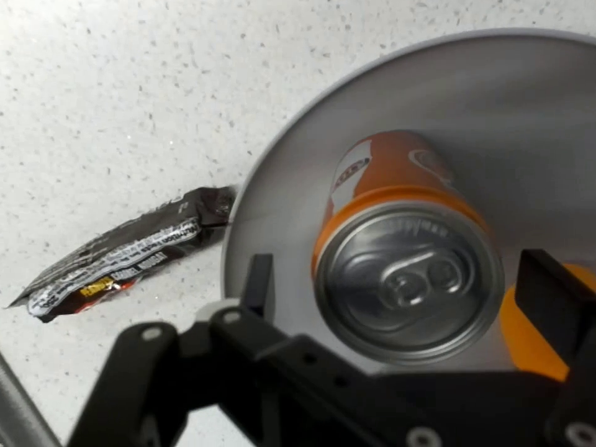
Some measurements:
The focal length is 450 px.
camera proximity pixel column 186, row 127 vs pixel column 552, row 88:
Pixel column 552, row 88
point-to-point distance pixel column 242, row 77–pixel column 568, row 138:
0.16 metres
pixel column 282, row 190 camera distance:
0.23 metres
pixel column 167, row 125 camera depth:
0.23 metres
